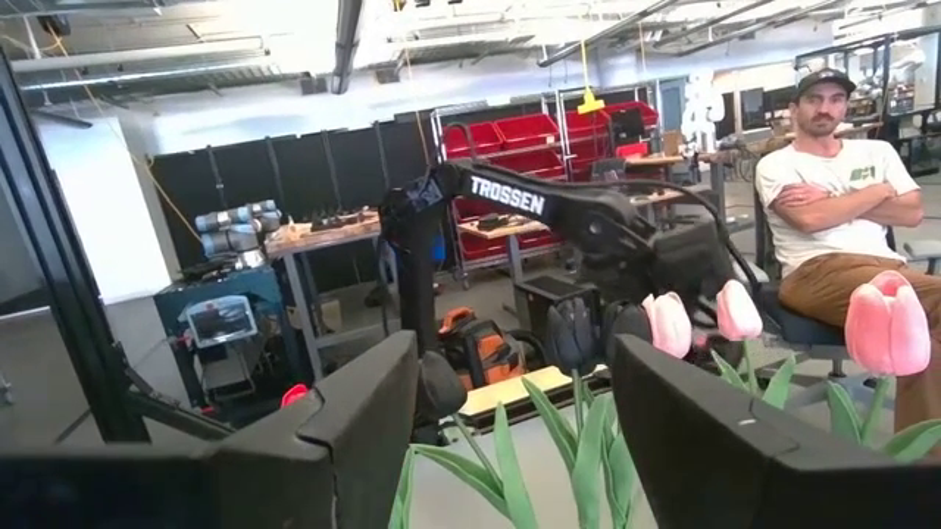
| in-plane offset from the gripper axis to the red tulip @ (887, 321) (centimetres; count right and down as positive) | +18.7, +4.7 |
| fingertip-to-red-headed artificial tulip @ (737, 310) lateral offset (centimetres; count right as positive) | +19.5 |
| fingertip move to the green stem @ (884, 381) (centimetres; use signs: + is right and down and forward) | +20.2, +8.5, +11.1 |
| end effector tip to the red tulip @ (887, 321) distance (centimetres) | 22.0 |
